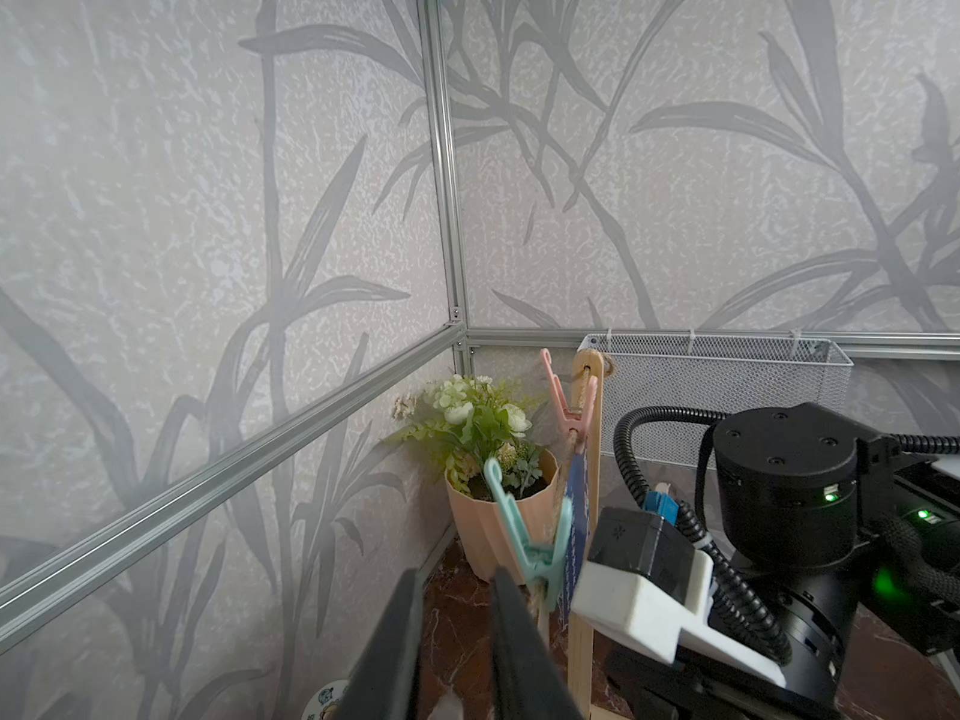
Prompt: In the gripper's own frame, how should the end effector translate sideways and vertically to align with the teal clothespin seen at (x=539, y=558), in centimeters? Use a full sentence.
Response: To center the teal clothespin seen at (x=539, y=558) on the tool axis, the gripper moves 4 centimeters right and 8 centimeters down.

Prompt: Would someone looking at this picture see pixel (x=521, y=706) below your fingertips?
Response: Yes.

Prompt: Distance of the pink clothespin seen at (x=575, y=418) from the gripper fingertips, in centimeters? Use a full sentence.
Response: The pink clothespin seen at (x=575, y=418) sits 23 centimeters from the gripper's fingertips.

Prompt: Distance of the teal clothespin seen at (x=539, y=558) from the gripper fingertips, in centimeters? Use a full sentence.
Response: The teal clothespin seen at (x=539, y=558) sits 11 centimeters from the gripper's fingertips.

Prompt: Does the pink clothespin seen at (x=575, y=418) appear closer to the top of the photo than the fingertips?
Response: Yes.

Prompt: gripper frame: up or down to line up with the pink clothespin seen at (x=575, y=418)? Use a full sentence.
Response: In gripper coordinates, pointing straight at the pink clothespin seen at (x=575, y=418) requires the gripper to move down.

